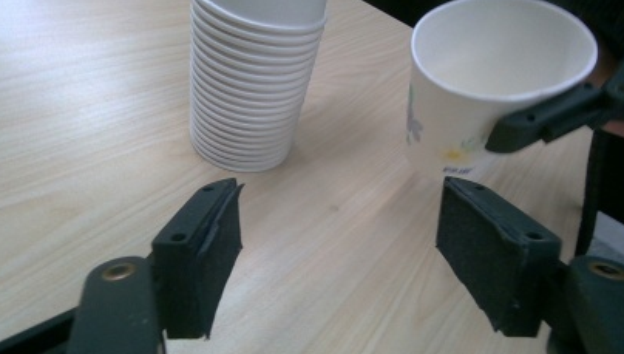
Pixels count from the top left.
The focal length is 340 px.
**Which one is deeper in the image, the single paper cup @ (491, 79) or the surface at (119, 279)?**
I think the single paper cup @ (491, 79).

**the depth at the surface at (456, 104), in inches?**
Maybe 5.8 inches.

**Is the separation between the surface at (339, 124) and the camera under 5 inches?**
No.

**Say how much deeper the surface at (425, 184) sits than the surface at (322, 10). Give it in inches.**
3.8 inches.

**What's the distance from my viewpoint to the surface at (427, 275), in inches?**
Somewhere near 8.2 inches.

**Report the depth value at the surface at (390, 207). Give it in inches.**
That's 9.4 inches.

